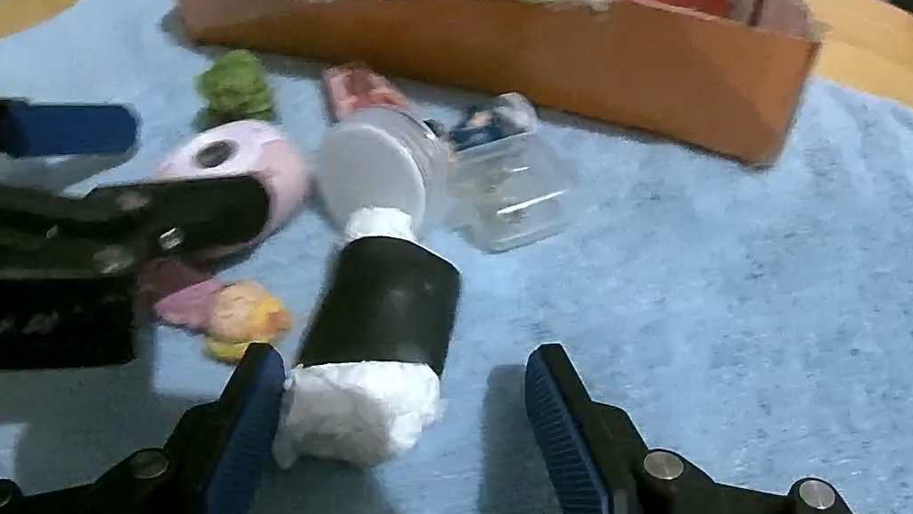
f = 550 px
Would a robot that picked up the black paper-stuffed tube seen at x=363, y=389 and carried it to the green plush toy seen at x=234, y=87 need to move it farther from the camera or closer to the camera?
Answer:
Farther.
In this photo, which way must the green plush toy seen at x=234, y=87 travel vertically to reach the black paper-stuffed tube seen at x=363, y=389: up or down?
Answer:
Down.
Considering the gripper fingers open to 5.8 cm, is the black paper-stuffed tube seen at x=363, y=389 too wide to fit between them?
Answer:
No.
Which horizontal direction must the green plush toy seen at x=234, y=87 itself travel to be centred in the picture?
Answer:
Right.
